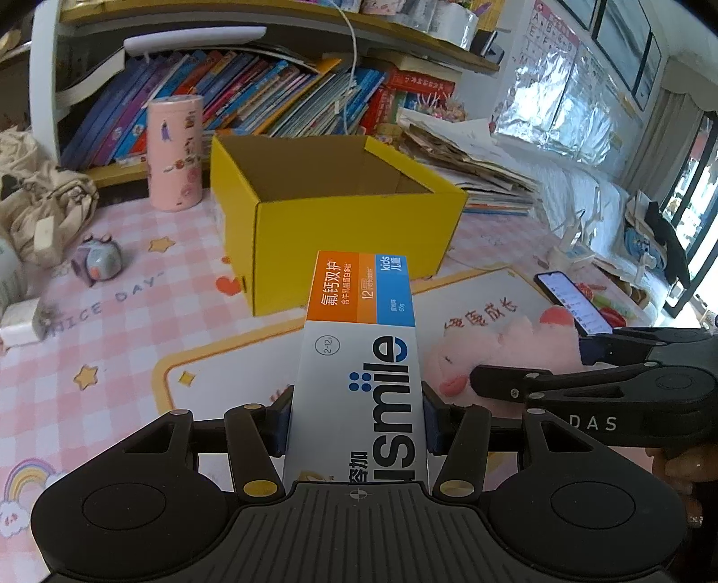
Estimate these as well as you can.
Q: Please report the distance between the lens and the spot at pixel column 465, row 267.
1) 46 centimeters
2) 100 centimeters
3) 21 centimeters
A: 1
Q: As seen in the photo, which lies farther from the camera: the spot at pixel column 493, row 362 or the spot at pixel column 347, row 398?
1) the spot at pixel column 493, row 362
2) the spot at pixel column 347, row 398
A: 1
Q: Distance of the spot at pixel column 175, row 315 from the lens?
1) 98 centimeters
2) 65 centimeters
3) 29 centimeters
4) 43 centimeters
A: 3
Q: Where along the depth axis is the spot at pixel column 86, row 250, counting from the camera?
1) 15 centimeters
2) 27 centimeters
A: 2
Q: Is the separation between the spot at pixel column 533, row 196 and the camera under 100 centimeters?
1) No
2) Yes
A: 2
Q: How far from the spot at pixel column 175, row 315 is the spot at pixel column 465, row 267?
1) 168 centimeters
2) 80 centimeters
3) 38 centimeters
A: 3
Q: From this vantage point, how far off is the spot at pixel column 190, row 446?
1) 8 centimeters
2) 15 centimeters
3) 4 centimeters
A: 1
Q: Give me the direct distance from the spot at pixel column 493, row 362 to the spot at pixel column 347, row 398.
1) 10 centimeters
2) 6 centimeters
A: 1
